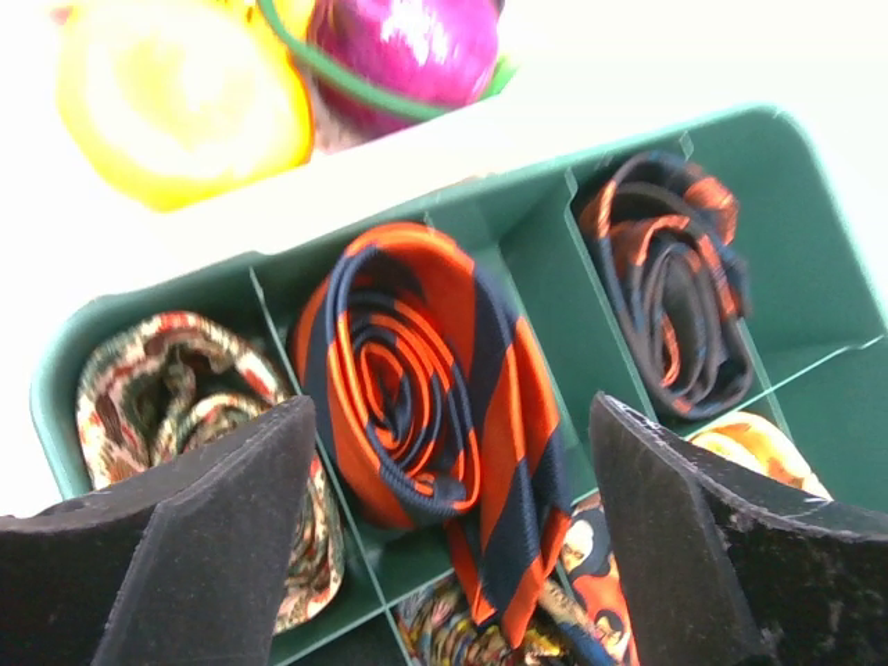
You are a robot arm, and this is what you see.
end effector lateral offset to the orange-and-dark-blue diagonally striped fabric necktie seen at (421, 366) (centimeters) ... left by 1.0
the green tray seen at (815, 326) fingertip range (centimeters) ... 20.6
